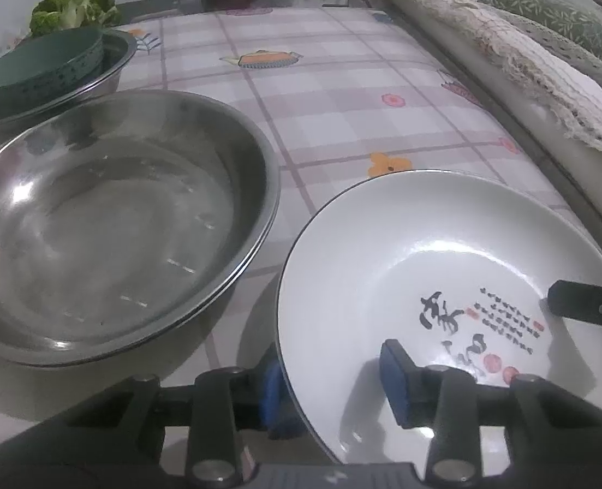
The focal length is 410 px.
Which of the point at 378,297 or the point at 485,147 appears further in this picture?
the point at 485,147

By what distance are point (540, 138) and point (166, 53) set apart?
15.34 inches

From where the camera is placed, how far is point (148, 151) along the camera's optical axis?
0.251 metres

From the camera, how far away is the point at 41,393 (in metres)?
0.152

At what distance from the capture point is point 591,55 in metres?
0.401

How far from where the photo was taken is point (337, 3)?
1763 millimetres

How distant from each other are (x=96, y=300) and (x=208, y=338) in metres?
0.064

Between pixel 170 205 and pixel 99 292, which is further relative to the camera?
pixel 170 205

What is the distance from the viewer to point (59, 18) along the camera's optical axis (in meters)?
0.510

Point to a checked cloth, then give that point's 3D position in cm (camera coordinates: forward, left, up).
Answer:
(331, 102), at (32.4, -2.4, 11.8)

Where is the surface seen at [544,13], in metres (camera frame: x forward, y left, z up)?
(0.407, -0.318, 0.316)

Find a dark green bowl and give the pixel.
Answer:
(43, 66)

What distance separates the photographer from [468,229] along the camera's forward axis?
21.1 cm

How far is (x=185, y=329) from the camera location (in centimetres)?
18.1

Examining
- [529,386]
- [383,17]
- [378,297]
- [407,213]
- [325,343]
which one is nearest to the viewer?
[529,386]

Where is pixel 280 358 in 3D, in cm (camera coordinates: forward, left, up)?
(13.9, 0.8, -4.0)

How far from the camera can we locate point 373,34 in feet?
1.487

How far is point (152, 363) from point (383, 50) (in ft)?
1.319

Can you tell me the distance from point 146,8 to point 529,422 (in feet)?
2.839
